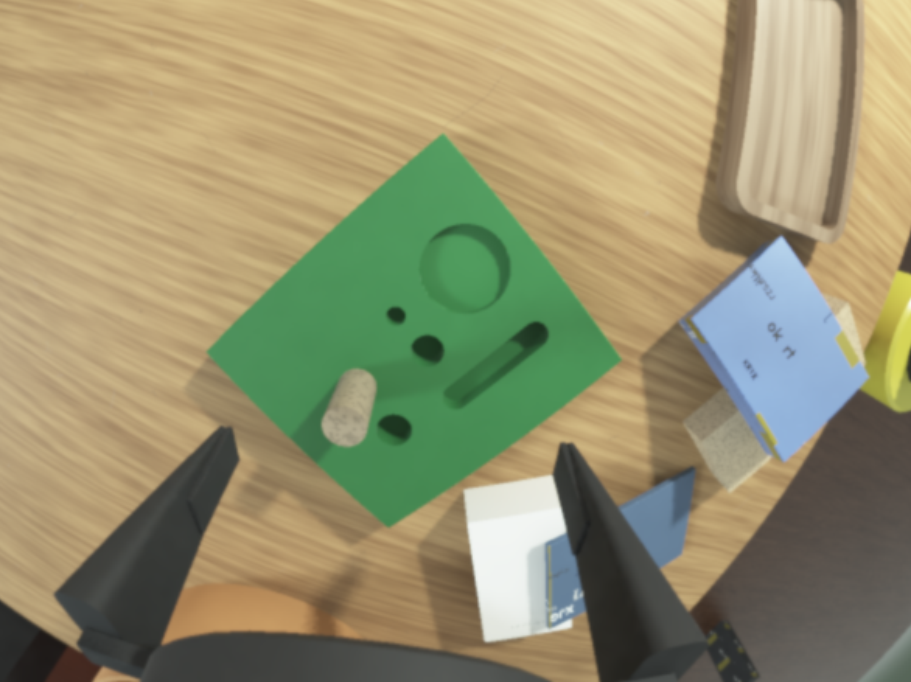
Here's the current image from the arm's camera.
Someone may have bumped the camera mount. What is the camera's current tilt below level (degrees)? 71
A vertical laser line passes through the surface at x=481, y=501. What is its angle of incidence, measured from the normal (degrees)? 90
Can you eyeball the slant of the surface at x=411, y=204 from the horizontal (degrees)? 0
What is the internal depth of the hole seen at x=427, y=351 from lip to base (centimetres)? 1
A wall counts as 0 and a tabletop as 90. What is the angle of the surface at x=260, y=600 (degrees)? 17
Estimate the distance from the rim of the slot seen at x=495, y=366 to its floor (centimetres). 1
